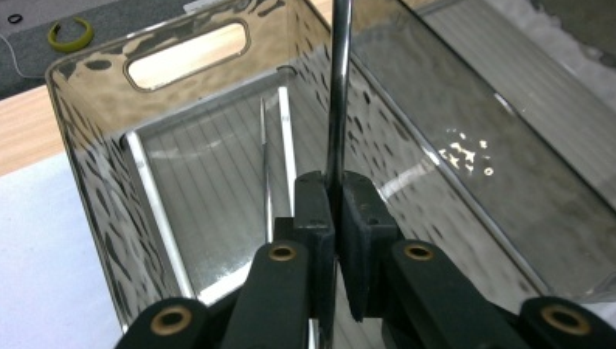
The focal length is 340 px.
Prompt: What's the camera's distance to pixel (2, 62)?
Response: Along the camera's viewing axis, pixel (2, 62) is 1.144m out.

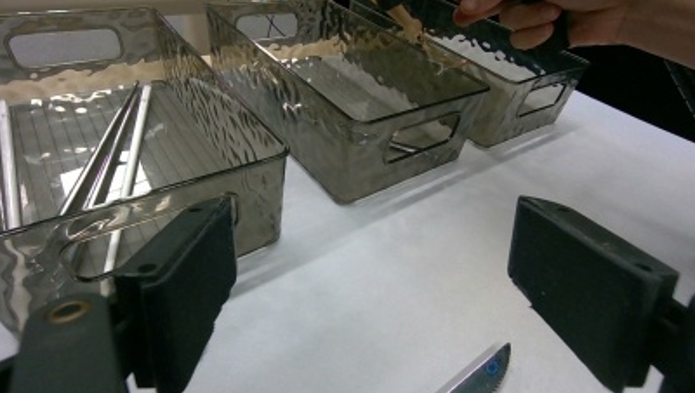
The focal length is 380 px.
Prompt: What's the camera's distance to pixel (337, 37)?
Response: Along the camera's viewing axis, pixel (337, 37) is 0.466m out.

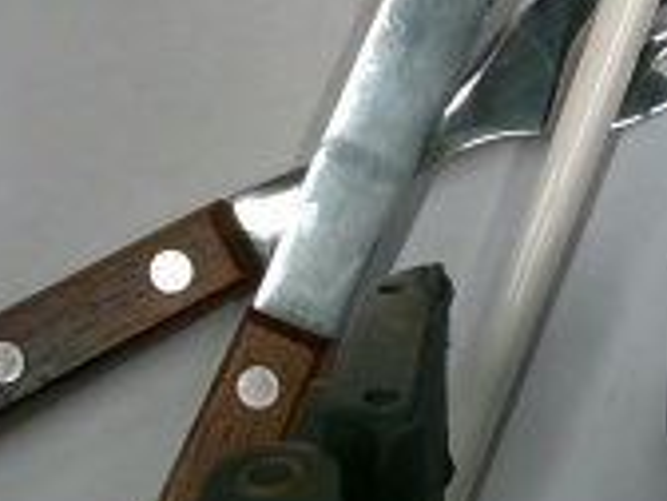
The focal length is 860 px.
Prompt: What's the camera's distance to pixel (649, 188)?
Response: Along the camera's viewing axis, pixel (649, 188) is 0.125m out.

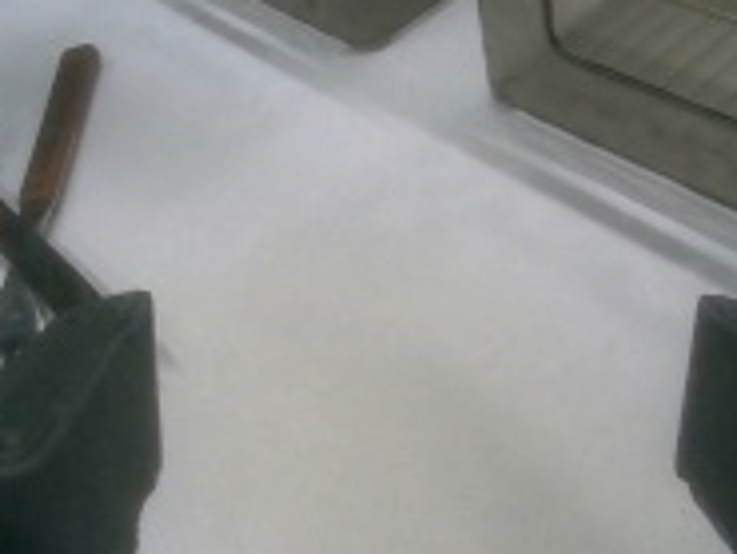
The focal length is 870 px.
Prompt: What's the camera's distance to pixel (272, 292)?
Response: Along the camera's viewing axis, pixel (272, 292) is 0.262m out.

